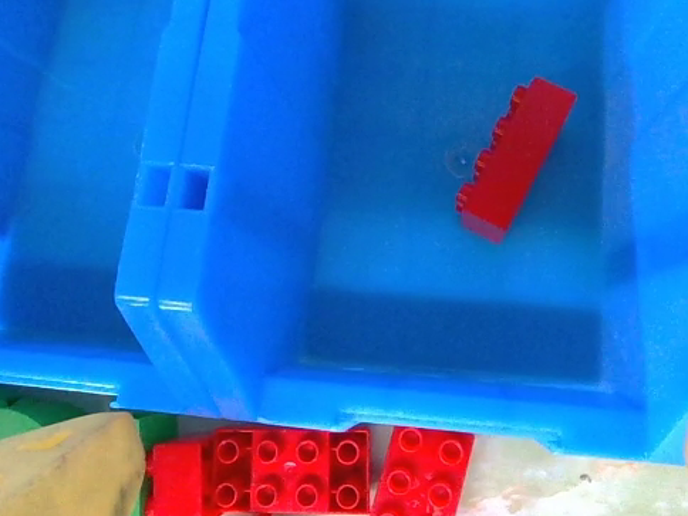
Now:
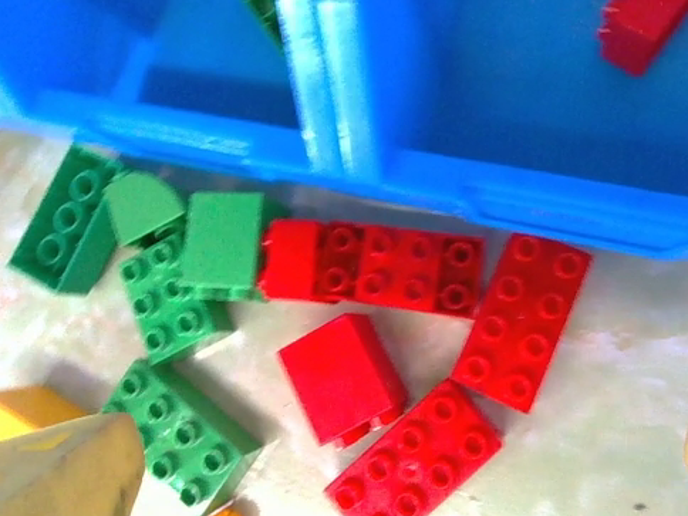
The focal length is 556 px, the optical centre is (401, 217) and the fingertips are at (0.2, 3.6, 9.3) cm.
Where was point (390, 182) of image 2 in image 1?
[265, 415]
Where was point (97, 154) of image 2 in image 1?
out of view
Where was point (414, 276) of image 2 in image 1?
[305, 480]
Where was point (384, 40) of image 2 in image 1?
[237, 302]
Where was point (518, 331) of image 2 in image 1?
out of view
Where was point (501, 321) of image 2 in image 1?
out of view
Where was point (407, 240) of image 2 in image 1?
[294, 443]
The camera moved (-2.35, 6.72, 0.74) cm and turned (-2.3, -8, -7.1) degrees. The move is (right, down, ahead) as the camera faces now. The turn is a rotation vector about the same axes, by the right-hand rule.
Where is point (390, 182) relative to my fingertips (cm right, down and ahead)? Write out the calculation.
In image 1: (265, 415)
Lens distortion: small
Without the rotation = (265, 415) rotated by (2.3, 8, 7.1) degrees = (325, 373)
Shift in y = 373 - 182 = 191 px
Pixels from centre = 373 - 217 = 156 px
Depth = (focal length * move down - pixels from centre * move ahead) / shift = (556 * 6.72 - 156 * 0.74) / 191 = (3736.32 - 115.44) / 191 = 3620.88 / 191 = 19.0 cm
Right of the camera = (x - centre x) * depth / focal length = (390 - 401) * 19.0 / 556 = -0.4 cm
Down from the camera = (y - centre y) * depth / focal length = (182 - 217) * 19.0 / 556 = -1.2 cm
Offset = (right, down, depth) - fingertips = (-0.4, -1.2, 19.0) - (0.2, 3.6, 9.3) = (-0.6, -4.8, 9.7) cm
Between the fingers? no
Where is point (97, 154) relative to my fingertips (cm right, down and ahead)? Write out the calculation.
In image 1: out of view, so can't triangulate
Depth: about 25.3 cm
Right of the camera: about -14.0 cm
Down from the camera: about -2.9 cm
Offset = (right, down, depth) - fingertips = (-14.0, -2.9, 25.3) - (0.2, 3.6, 9.3) = (-14.2, -6.5, 16.0) cm
Between the fingers? no
